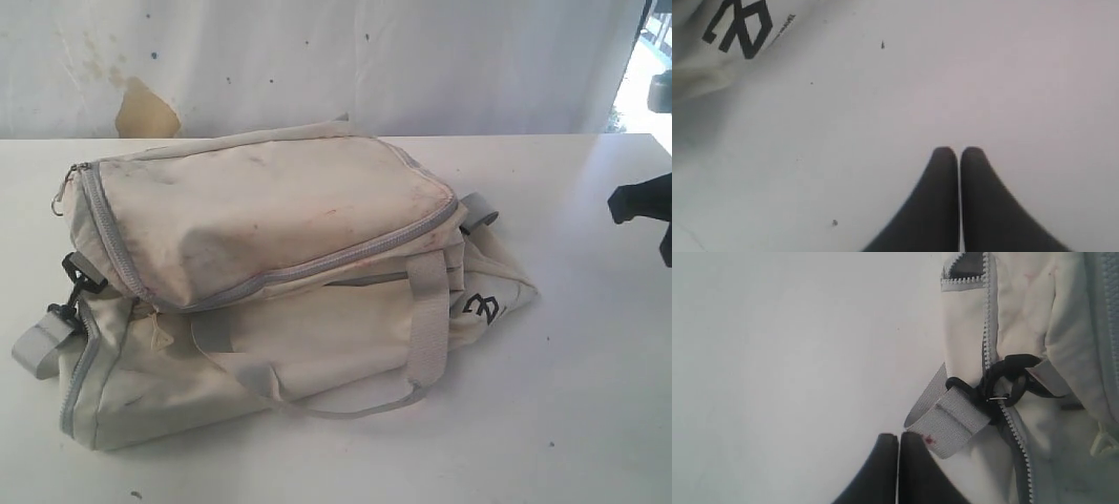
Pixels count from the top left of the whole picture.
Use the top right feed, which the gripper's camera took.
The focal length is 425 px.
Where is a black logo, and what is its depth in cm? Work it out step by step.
Pixel: (737, 22)
Edges: (725, 52), (755, 2)
Span in the image = sqrt((755 - 725)^2 + (52 - 2)^2) = 58 px
True span: about 3.3 cm
Depth = focal length * true span / span in the image = 425 * 3.3 / 58 = 24.2 cm
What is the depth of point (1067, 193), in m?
0.294
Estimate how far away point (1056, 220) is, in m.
0.295
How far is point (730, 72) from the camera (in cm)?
25.8
